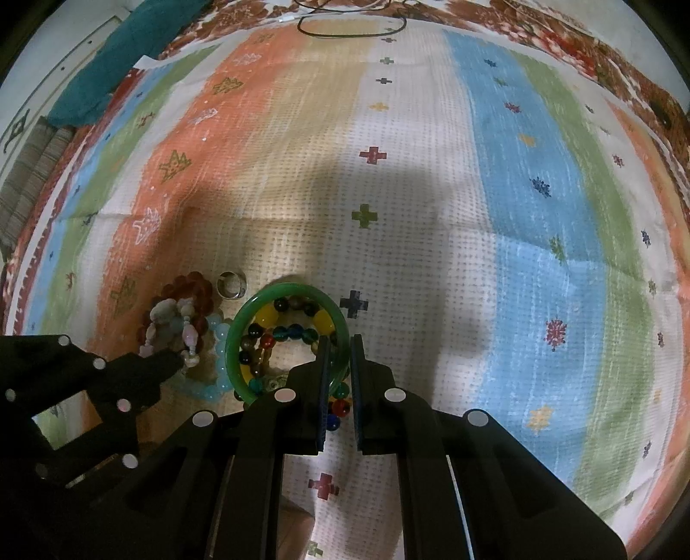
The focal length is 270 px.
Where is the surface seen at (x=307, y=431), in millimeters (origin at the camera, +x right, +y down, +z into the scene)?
(-11, 43, 67)

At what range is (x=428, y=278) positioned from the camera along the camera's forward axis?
15.1 cm

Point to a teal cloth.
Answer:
(112, 64)

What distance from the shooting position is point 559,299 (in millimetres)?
138

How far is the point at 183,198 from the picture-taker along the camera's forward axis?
0.625 ft

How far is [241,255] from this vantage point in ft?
0.558

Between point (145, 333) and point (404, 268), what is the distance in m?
0.184

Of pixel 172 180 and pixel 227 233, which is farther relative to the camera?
pixel 172 180

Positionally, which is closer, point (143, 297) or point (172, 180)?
point (143, 297)

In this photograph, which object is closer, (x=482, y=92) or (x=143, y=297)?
(x=143, y=297)

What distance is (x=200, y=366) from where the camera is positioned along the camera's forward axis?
0.150m

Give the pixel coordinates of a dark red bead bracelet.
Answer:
(189, 286)

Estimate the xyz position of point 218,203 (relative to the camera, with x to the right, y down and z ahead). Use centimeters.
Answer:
(-9.9, -6.2, 18.6)

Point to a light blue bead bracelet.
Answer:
(220, 340)

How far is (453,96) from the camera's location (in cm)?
19.9

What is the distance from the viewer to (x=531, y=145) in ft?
0.581

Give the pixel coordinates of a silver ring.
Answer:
(230, 284)

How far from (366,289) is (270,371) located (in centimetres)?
7.6

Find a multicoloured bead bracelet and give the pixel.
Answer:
(265, 318)

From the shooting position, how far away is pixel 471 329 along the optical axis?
137mm

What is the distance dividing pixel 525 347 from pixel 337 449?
0.129 meters

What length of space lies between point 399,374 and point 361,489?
2.96 inches

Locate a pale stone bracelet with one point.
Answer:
(166, 316)
